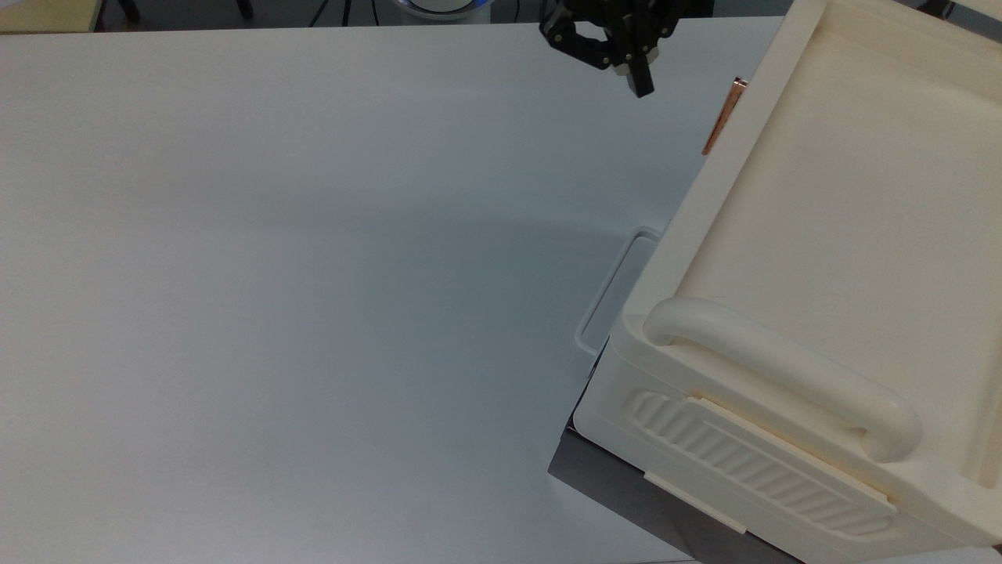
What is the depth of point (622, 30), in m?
0.534
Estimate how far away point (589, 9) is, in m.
0.522
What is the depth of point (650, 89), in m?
0.585
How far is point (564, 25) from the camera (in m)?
0.532
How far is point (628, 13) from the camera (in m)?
0.533
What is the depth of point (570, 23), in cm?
53.2
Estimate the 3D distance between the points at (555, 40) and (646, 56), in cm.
8.6
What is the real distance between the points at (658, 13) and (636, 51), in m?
0.035
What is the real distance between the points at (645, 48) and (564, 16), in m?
0.075
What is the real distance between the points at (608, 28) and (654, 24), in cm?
4.7
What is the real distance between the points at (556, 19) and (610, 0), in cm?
4.2
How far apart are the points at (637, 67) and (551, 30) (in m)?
0.083
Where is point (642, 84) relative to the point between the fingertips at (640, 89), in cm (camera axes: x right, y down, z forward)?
-0.1, -0.1, -1.1
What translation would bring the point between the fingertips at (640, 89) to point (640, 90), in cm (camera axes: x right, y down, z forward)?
-0.2, 0.4, -1.2
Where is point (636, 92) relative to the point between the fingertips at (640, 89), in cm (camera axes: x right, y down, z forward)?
-0.6, 0.5, -1.1
